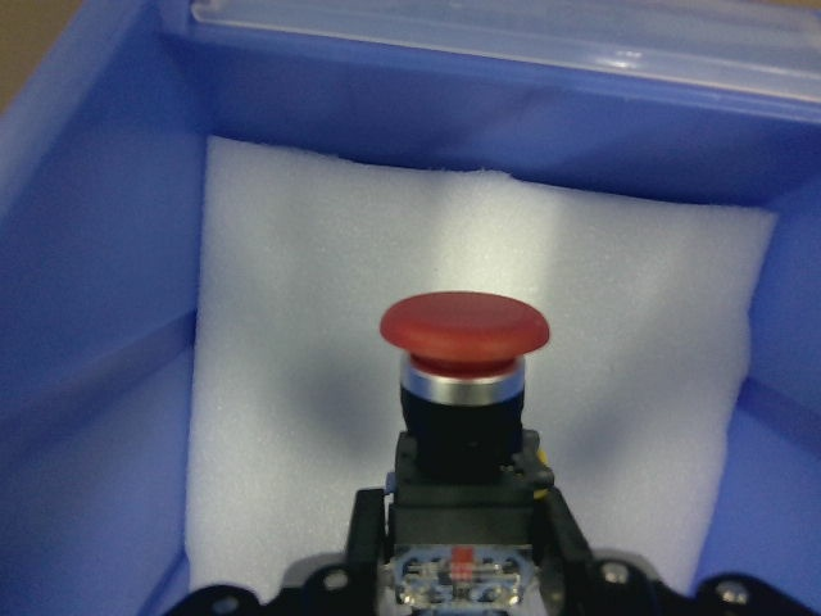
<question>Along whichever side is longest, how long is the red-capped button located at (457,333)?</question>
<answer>3.9 centimeters.</answer>
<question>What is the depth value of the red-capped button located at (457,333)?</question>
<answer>13.4 centimeters.</answer>
